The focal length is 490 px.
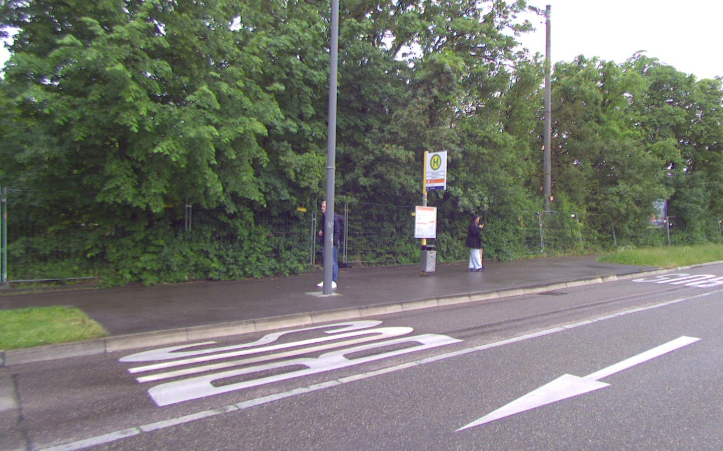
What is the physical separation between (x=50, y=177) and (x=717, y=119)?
3788cm

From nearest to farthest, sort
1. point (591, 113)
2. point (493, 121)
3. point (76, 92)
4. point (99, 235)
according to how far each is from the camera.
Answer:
point (76, 92)
point (99, 235)
point (493, 121)
point (591, 113)

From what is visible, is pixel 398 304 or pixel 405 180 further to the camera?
pixel 405 180

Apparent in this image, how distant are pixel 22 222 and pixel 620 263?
1787cm

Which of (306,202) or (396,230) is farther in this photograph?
(396,230)

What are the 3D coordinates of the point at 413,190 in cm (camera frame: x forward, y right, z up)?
(1636, 177, 111)

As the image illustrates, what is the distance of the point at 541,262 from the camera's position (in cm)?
1781

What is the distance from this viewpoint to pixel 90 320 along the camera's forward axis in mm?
7326

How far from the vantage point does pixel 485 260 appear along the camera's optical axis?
60.8 feet

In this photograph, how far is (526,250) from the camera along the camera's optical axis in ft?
66.8

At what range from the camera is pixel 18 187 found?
10.8 m

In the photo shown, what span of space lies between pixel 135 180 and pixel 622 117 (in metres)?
27.5

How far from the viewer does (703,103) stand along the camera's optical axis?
32.6 meters

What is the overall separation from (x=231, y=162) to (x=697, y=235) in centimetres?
3201

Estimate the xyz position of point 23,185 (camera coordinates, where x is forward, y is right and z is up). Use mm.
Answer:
(10739, -6936, 806)

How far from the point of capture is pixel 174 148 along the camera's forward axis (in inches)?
374

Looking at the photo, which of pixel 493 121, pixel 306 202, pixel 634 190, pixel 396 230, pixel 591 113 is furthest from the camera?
pixel 591 113

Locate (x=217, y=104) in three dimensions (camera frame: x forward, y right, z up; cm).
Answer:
(967, -273, 223)

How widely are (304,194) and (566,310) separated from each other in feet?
25.1

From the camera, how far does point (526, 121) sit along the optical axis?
72.8ft

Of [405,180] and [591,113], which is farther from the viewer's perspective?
[591,113]

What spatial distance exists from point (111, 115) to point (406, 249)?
9701mm

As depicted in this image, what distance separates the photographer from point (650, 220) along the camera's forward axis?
28028 mm
